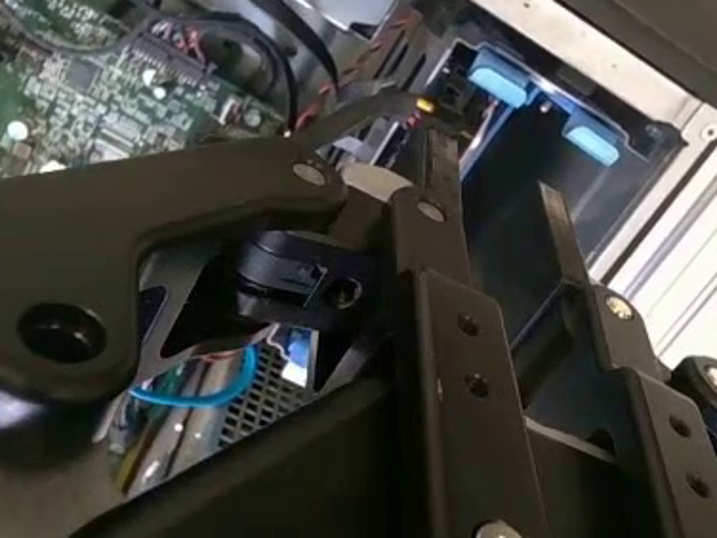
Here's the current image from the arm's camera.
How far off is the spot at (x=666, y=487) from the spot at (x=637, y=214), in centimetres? 14 centimetres
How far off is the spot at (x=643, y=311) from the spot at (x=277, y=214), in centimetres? 35 centimetres
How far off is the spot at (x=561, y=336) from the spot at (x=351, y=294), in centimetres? 3 centimetres
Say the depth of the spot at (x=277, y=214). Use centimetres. 10 centimetres
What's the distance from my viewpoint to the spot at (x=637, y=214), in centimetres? 21 centimetres
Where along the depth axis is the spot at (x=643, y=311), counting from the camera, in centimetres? 41 centimetres
